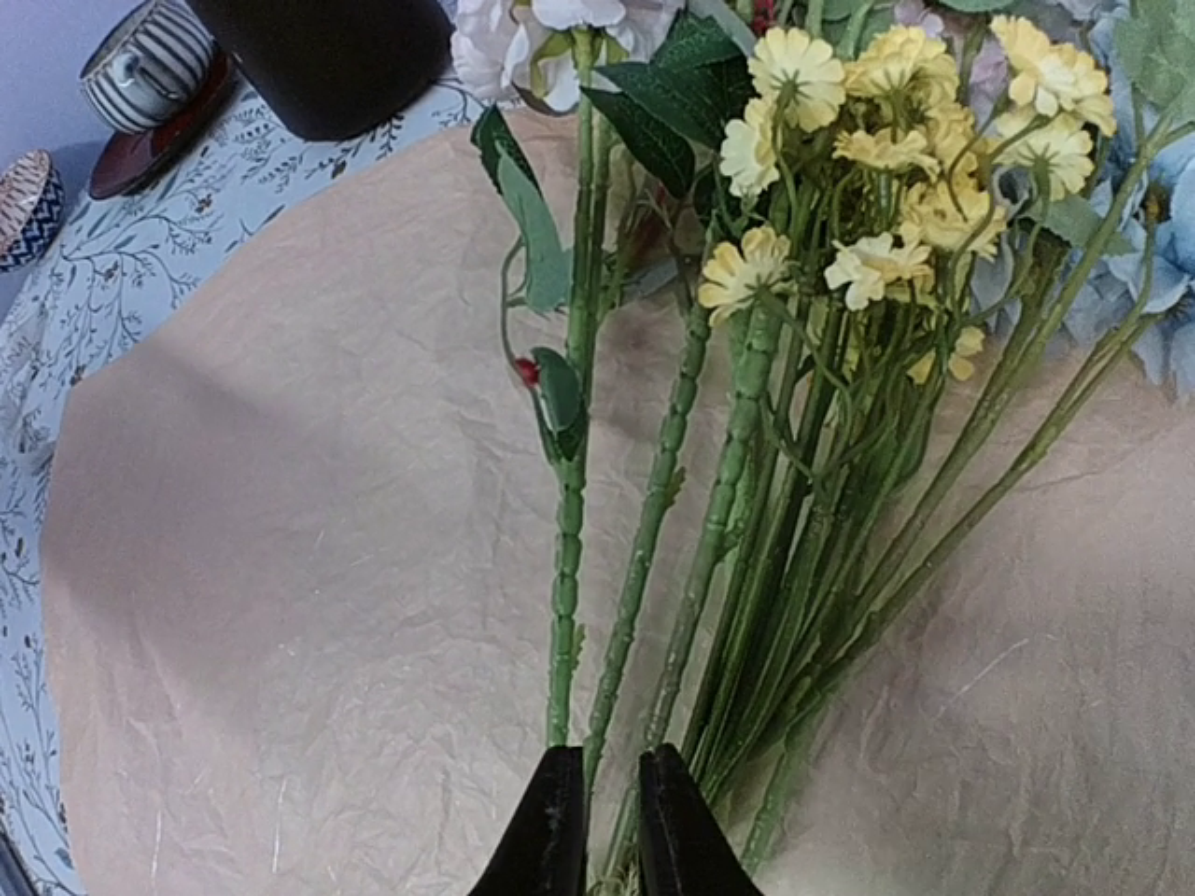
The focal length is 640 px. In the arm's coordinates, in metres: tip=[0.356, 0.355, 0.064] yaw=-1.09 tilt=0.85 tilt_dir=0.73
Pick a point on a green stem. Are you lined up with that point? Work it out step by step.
Green stem: at (658, 503)
Where the gripper would land if it went straight down: (668, 741)
Offset right in the picture ≈ 0.004 m
Offset up in the picture ≈ 0.055 m
Picture right, in the arm's axes = (cos(yaw), sin(yaw)) = (cos(-1.09), sin(-1.09)) = (0.462, -0.887)
Picture up, in the arm's axes = (-sin(yaw), cos(yaw)) = (0.887, 0.462)
Move = offset right * picture right + offset up * picture up = 0.004 * (0.462, -0.887) + 0.055 * (0.887, 0.462) = (0.051, 0.022) m
New position = tip + move = (0.356, 0.355) + (0.051, 0.022) = (0.407, 0.377) m
Length of the move = sqrt(0.051^2 + 0.022^2) = 0.056 m
Lined up (within 0.02 m)? 0.056 >= 0.02, so no
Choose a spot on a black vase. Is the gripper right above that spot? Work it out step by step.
Black vase: at (333, 66)
Where the gripper would land if it went straight down: (668, 741)
Offset right in the picture ≈ -0.120 m
Offset up in the picture ≈ 0.252 m
Picture right, in the arm's axes = (cos(yaw), sin(yaw)) = (cos(-1.09), sin(-1.09)) = (0.462, -0.887)
Picture up, in the arm's axes = (-sin(yaw), cos(yaw)) = (0.887, 0.462)
Move = offset right * picture right + offset up * picture up = -0.120 * (0.462, -0.887) + 0.252 * (0.887, 0.462) = (0.168, 0.223) m
New position = tip + move = (0.356, 0.355) + (0.168, 0.223) = (0.524, 0.578) m
Length of the move = sqrt(0.168^2 + 0.223^2) = 0.279 m
Lined up (within 0.02 m)? 0.279 >= 0.02, so no
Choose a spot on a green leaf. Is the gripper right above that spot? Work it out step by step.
Green leaf: at (648, 139)
Where the gripper would land if it went straight down: (668, 741)
Offset right in the picture ≈ 0.012 m, after correcting for the viewing angle (in raw pixels, the point is left of the landing spot)
Offset up in the picture ≈ 0.142 m
Picture right, in the arm's axes = (cos(yaw), sin(yaw)) = (cos(-1.09), sin(-1.09)) = (0.462, -0.887)
Picture up, in the arm's axes = (-sin(yaw), cos(yaw)) = (0.887, 0.462)
Move = offset right * picture right + offset up * picture up = 0.012 * (0.462, -0.887) + 0.142 * (0.887, 0.462) = (0.131, 0.055) m
New position = tip + move = (0.356, 0.355) + (0.131, 0.055) = (0.487, 0.410) m
Length of the move = sqrt(0.131^2 + 0.055^2) = 0.142 m
Lined up (within 0.02 m)? 0.142 >= 0.02, so no
